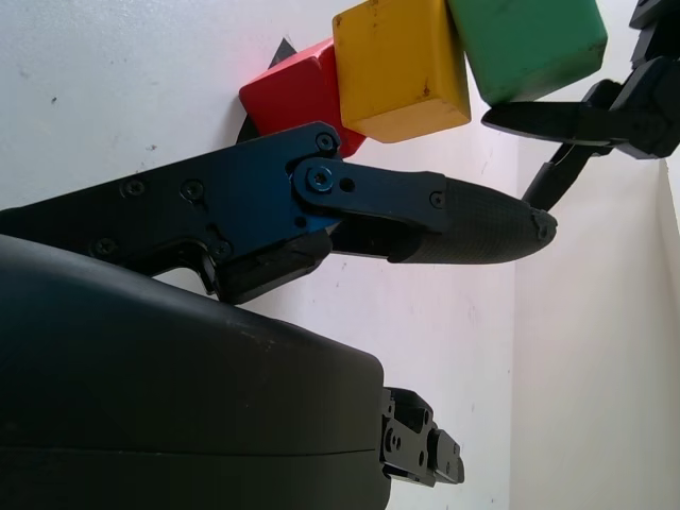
* **depth of pixel column 568, row 468:** 57.5 centimeters
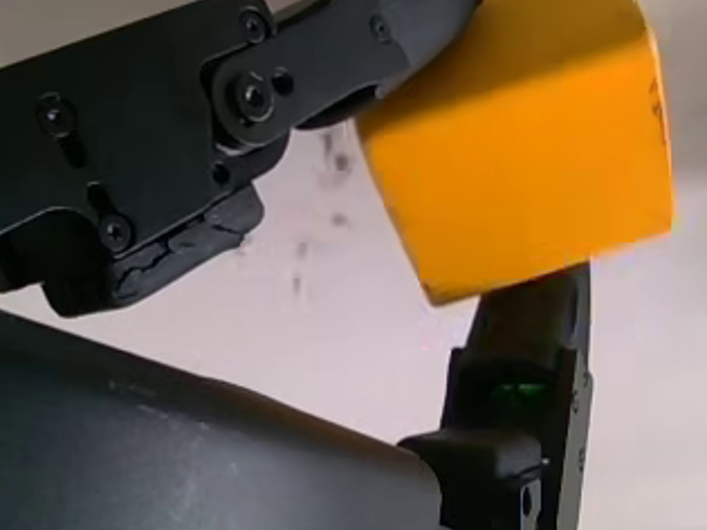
* **depth of pixel column 360, row 234:** 26.9 centimeters
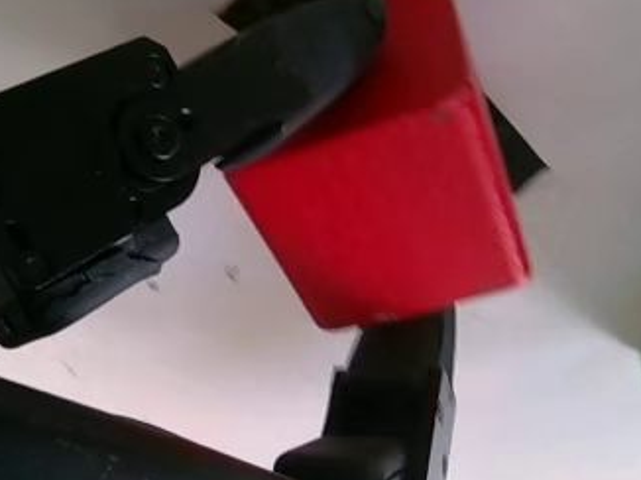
* **depth of pixel column 111, row 128:** 9.2 centimeters
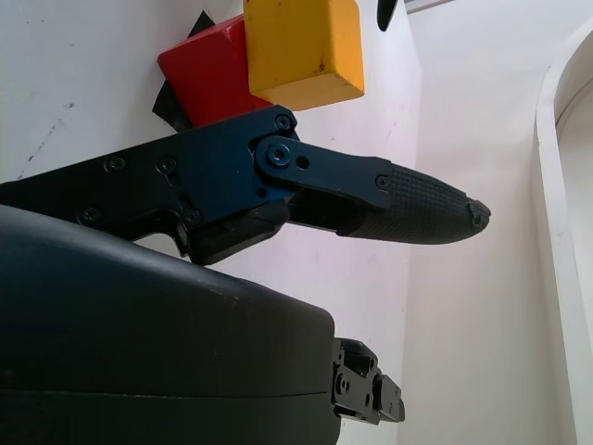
* **depth of pixel column 183, row 171:** 8.1 centimeters
